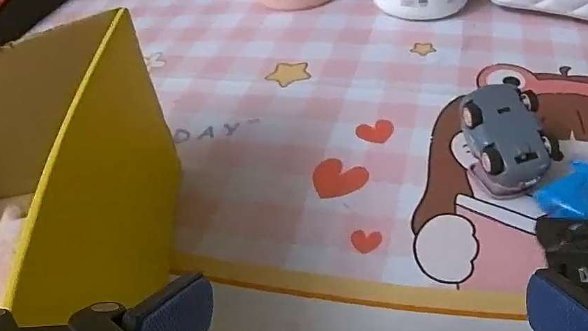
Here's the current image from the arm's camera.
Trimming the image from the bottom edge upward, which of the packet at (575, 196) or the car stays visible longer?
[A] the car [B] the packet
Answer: A
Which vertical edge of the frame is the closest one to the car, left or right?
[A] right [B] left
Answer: A
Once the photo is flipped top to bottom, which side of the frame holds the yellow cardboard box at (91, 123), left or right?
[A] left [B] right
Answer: A
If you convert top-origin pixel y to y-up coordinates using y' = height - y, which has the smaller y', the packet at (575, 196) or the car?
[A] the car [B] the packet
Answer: B
